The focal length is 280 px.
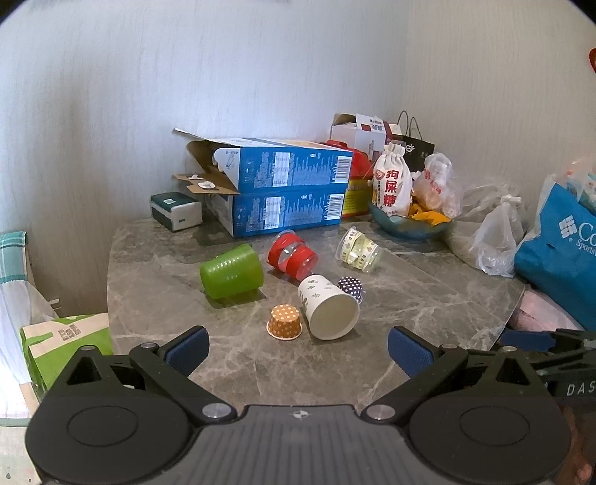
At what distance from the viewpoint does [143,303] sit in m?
0.39

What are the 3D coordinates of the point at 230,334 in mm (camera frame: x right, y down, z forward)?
(-91, 96, 357)

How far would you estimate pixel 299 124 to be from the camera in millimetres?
853

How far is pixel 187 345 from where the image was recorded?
10.9 cm

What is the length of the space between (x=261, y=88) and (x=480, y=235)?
0.75 meters

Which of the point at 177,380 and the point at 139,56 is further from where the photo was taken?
the point at 139,56

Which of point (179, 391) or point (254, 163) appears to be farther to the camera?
point (254, 163)

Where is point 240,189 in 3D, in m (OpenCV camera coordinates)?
(-0.120, -0.153, 0.558)

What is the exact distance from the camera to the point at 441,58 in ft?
2.65

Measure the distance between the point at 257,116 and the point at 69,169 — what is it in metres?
0.57

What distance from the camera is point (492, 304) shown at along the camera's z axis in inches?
18.39

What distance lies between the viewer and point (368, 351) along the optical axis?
35.3cm

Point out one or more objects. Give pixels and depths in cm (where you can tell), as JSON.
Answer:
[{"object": "clear patterned cup", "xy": [360, 250]}, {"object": "tissue pack", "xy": [175, 211], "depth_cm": 60.4}, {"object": "blue bag", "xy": [559, 254]}, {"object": "orange dotted cup", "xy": [285, 323], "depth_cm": 35.3}, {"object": "grey marble table", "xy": [428, 299], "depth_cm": 47.2}, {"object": "red cup", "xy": [292, 256], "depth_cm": 46.6}]

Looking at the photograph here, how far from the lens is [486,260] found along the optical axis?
56.8cm

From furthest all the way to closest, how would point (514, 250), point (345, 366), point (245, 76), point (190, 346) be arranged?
point (245, 76)
point (514, 250)
point (345, 366)
point (190, 346)

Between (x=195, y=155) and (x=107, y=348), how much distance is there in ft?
1.80

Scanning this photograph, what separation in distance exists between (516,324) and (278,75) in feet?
3.25

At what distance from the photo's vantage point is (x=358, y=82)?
892mm
